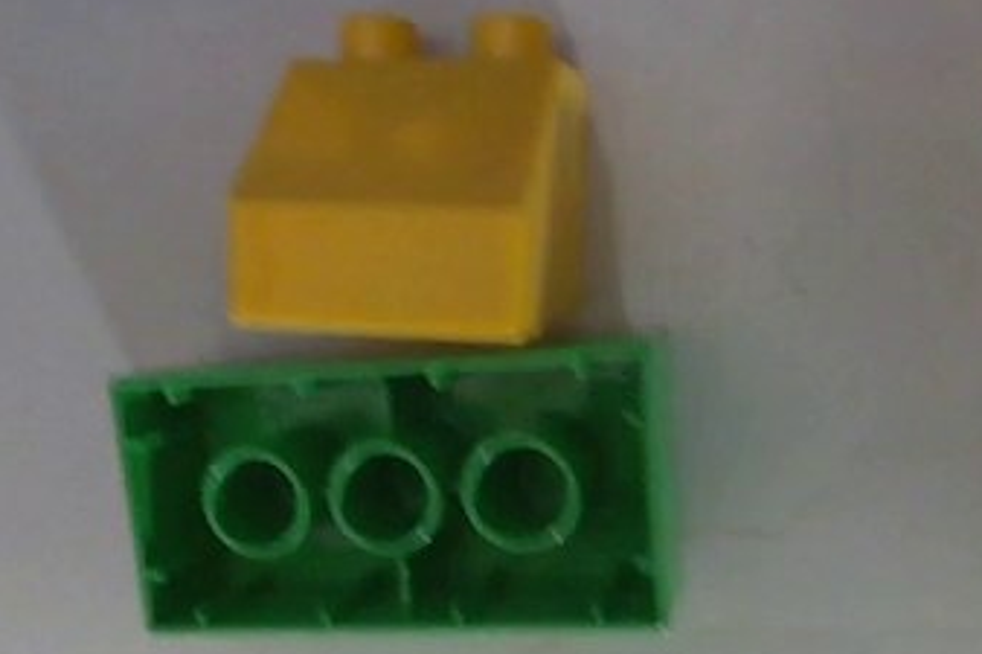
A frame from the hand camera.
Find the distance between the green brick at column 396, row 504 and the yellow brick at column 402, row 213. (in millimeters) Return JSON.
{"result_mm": 37}
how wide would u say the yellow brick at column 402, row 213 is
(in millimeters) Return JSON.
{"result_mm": 40}
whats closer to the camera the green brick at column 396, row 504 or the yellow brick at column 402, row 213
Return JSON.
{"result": "yellow brick"}
